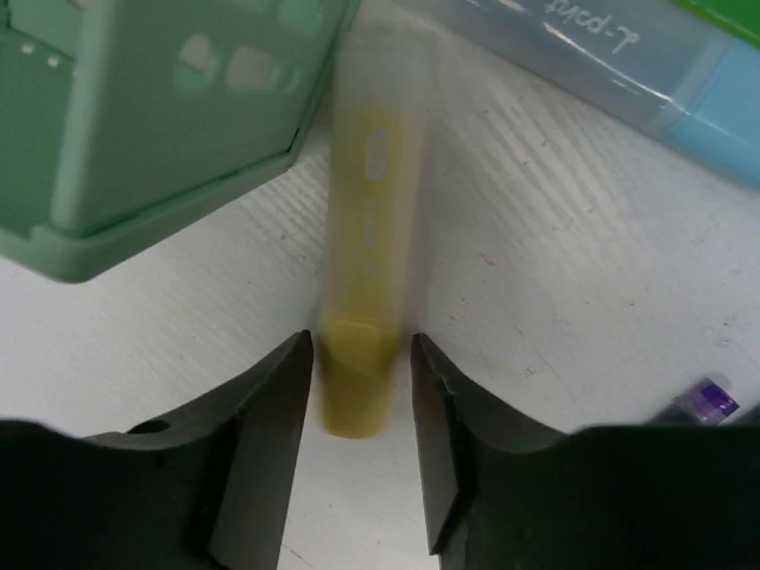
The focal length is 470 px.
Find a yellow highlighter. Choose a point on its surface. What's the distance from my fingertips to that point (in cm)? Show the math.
Where the fingertips would meet: pixel (360, 343), depth ~ 14.9 cm
Yellow highlighter: pixel (384, 71), depth ~ 11.6 cm
Forward = object depth - fingertip depth = 11.6 - 14.9 = -3.3 cm
Right of the fingertips ~ 0.7 cm
Down from the fingertips ~ -7.2 cm
Distance = sqrt(forward**2 + right**2 + down**2) = sqrt((-3.3)**2 + 0.7**2 + (-7.2)**2) = 8.0 cm
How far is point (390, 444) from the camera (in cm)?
16.8
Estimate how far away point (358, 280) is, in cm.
13.4
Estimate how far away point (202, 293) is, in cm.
15.1
